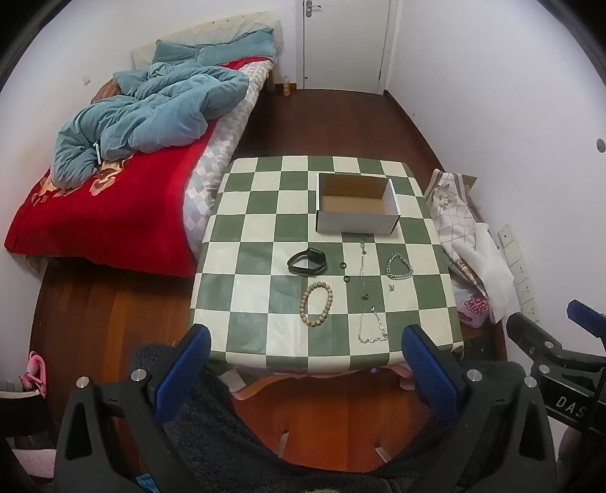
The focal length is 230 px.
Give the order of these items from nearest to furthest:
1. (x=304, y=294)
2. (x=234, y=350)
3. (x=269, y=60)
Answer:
(x=234, y=350), (x=304, y=294), (x=269, y=60)

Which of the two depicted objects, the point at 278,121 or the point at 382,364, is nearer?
the point at 382,364

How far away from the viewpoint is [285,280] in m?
0.461

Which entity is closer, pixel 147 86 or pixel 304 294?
pixel 304 294

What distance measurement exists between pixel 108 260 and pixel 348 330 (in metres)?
0.899

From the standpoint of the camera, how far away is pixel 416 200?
1.895ft

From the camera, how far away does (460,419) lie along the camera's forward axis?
0.144 ft

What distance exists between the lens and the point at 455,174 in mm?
830

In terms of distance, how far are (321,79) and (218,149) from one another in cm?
196.0

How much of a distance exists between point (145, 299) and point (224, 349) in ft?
2.523

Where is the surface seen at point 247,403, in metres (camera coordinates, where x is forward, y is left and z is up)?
(0.695, 0.207, -0.522)

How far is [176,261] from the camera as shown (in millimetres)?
656

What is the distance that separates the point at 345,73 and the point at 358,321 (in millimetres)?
2453

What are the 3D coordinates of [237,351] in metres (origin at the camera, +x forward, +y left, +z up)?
(0.387, 0.123, -0.172)

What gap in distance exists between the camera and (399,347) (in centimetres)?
39.2

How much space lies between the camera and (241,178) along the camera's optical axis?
609mm

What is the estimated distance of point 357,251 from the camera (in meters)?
0.495

